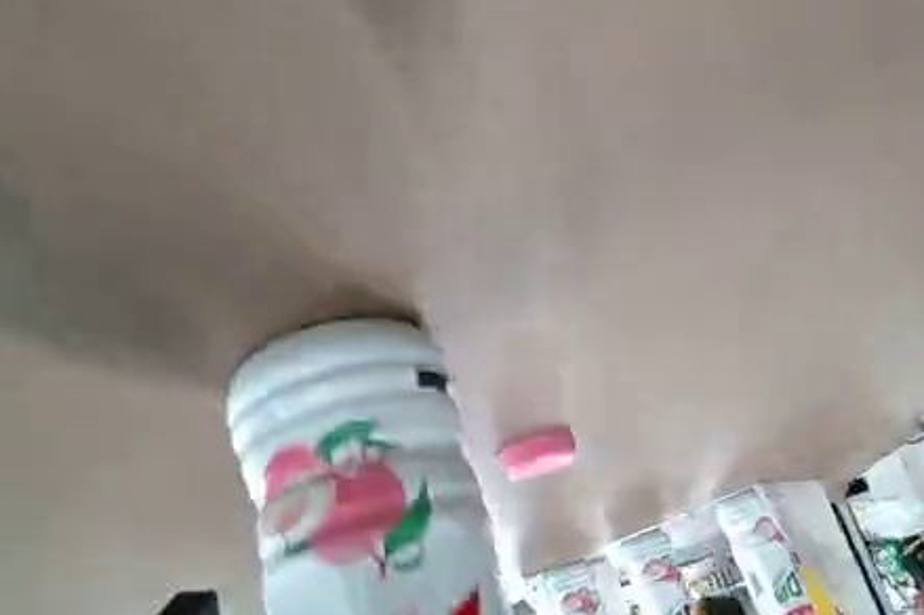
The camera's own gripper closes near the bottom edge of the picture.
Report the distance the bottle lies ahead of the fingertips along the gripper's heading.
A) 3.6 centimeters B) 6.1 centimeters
A) 3.6 centimeters
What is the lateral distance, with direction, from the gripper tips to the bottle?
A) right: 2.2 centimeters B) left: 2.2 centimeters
B) left: 2.2 centimeters
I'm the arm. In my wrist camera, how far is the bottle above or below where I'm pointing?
Down: 1.7 centimeters.
